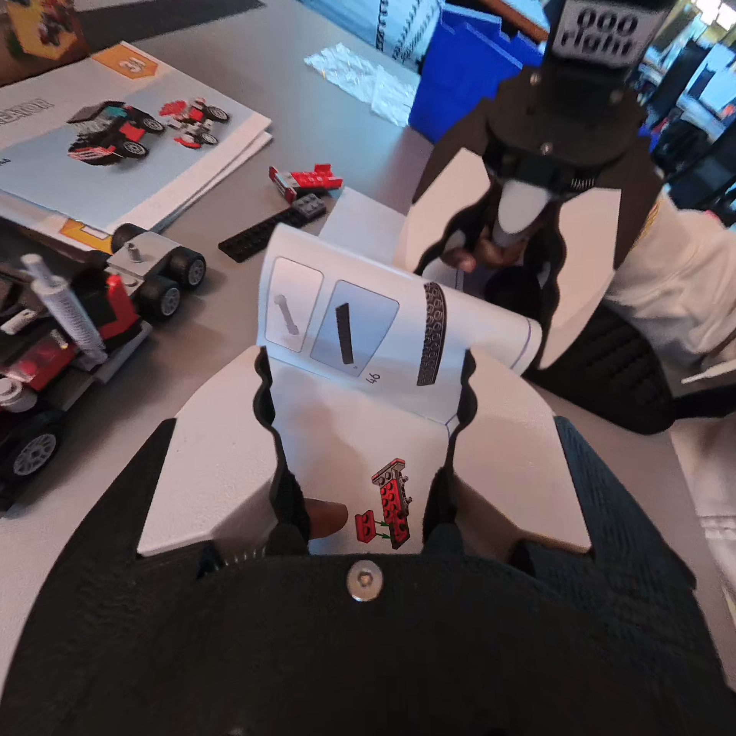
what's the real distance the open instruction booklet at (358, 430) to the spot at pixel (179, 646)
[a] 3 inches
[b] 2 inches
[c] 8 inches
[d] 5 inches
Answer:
d
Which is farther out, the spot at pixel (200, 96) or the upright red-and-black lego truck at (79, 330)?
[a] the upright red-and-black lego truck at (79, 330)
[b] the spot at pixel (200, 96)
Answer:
b
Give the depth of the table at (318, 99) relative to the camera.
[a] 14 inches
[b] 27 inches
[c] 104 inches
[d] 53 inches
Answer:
a
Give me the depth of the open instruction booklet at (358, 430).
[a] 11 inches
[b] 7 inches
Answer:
b
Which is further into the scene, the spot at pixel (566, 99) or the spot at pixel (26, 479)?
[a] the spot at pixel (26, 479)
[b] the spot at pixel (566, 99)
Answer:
b
